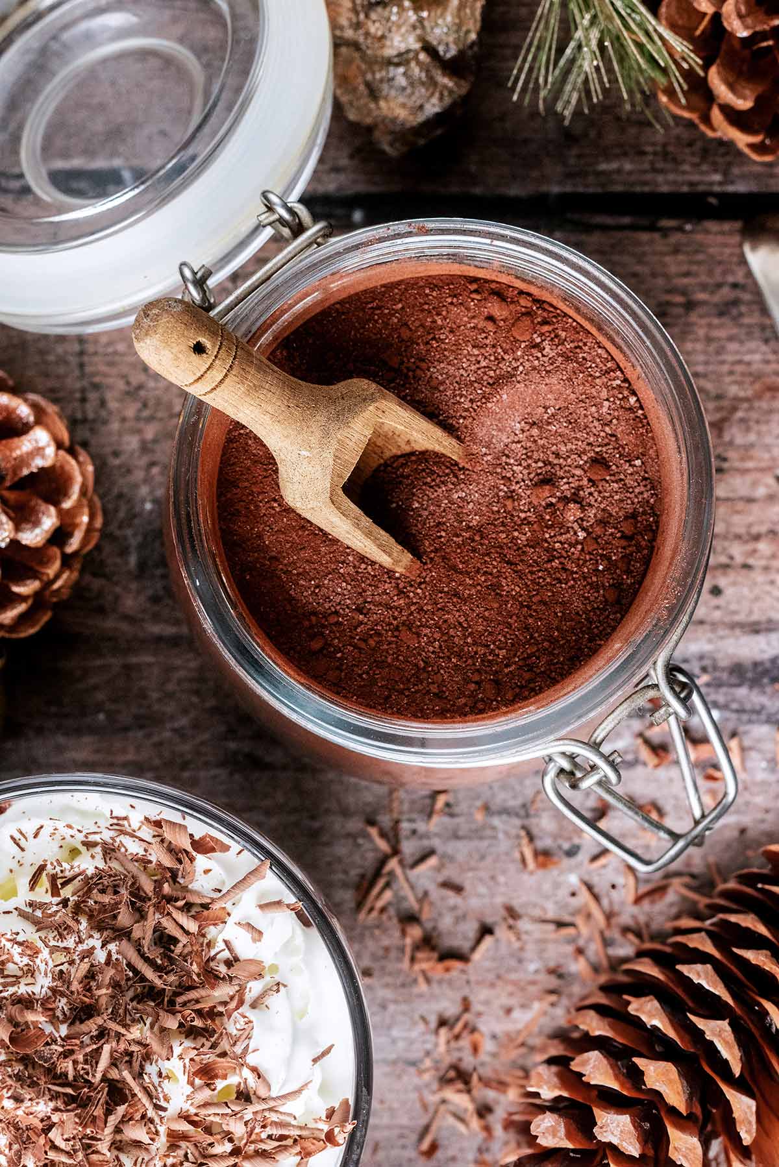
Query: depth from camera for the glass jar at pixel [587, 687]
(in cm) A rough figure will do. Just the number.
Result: 31
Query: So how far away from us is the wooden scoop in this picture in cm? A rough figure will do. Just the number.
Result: 30
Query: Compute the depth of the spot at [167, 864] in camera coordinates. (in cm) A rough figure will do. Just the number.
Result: 32
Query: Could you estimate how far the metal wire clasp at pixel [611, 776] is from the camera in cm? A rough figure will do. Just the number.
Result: 30
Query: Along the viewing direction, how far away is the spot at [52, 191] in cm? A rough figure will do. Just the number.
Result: 37
